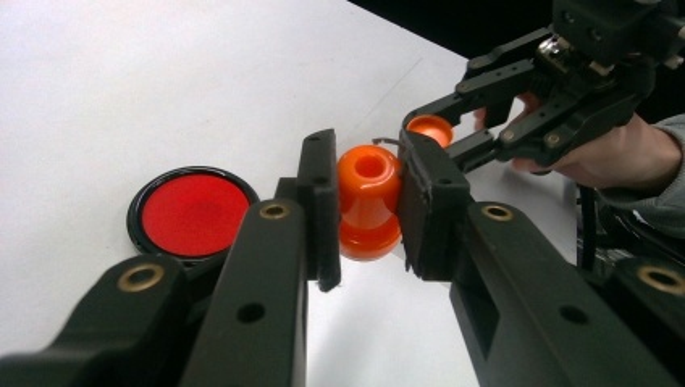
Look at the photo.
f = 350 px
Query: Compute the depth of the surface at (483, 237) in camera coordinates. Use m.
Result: 0.068 meters
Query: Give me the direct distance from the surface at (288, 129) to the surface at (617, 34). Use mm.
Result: 207 millimeters
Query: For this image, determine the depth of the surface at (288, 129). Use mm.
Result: 273 millimeters
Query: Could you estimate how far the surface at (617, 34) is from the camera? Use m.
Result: 0.171 meters
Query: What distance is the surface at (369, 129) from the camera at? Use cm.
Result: 30.1 centimeters
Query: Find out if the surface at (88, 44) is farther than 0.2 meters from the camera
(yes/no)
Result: yes
